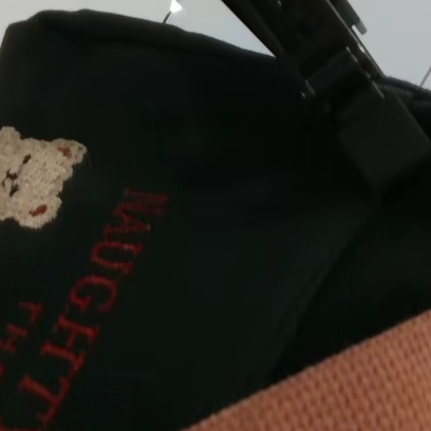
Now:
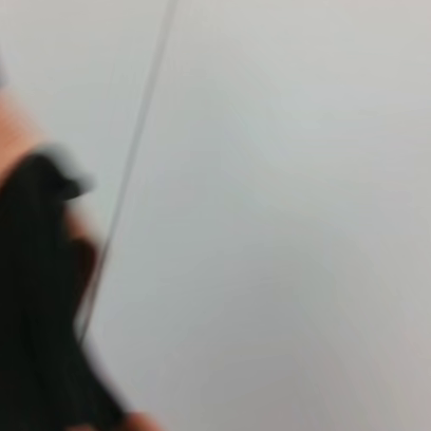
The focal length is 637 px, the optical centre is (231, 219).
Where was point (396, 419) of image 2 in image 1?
out of view
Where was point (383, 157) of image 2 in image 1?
out of view
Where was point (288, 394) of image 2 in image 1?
out of view
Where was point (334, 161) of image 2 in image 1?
out of view
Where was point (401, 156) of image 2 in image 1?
out of view
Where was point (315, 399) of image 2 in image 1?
out of view
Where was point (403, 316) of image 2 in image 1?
out of view
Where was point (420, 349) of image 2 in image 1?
out of view
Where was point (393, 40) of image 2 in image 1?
out of view
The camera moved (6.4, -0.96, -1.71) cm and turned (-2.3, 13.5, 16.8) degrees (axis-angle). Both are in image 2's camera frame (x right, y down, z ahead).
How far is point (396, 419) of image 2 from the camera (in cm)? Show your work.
In image 1: out of view, so can't triangulate
Depth by eye ≈ 47.1 cm
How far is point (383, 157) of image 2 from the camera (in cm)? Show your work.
In image 1: out of view, so can't triangulate
Depth by eye ≈ 51.1 cm
